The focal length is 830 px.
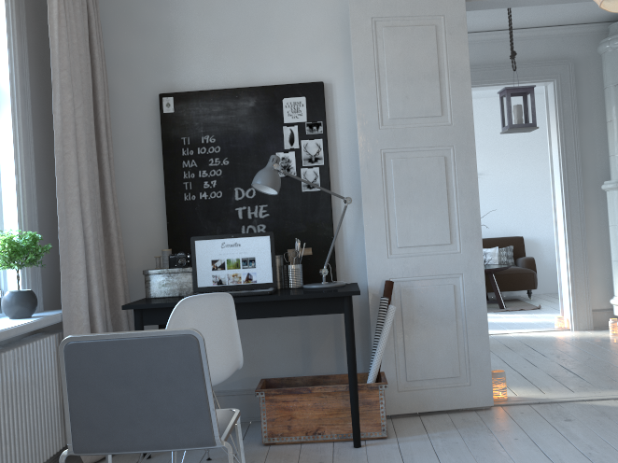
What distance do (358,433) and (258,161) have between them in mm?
1633

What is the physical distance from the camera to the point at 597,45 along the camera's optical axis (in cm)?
770

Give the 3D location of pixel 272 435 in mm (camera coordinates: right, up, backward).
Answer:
(-185, -1022, -4161)

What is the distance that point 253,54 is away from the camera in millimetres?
4776

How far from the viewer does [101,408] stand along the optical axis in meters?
2.43

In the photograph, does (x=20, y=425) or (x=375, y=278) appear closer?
(x=20, y=425)

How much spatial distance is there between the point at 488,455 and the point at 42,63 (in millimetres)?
2999

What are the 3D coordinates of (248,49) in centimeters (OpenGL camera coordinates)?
(-35, 106, -477)

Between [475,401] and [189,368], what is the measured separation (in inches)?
104

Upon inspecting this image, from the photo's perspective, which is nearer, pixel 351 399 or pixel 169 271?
pixel 351 399

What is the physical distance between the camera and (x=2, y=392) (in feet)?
10.8

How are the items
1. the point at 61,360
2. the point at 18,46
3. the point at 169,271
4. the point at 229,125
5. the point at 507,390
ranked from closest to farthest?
the point at 61,360, the point at 18,46, the point at 169,271, the point at 229,125, the point at 507,390

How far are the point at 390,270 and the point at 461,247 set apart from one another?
1.39ft

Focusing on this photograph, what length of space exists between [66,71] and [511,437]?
2794mm

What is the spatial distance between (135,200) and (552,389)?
2.76 metres

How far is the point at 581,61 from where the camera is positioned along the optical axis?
771 centimetres

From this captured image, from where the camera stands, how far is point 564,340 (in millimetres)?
7112

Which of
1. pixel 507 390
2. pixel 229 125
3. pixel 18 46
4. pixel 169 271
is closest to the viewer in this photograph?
pixel 18 46

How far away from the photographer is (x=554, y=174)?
7871mm

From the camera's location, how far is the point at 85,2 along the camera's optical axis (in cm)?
443

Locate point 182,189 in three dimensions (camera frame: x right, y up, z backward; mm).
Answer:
(-725, 238, -4732)

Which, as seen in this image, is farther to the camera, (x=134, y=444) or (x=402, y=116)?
(x=402, y=116)

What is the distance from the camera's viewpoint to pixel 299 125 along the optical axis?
4707 mm
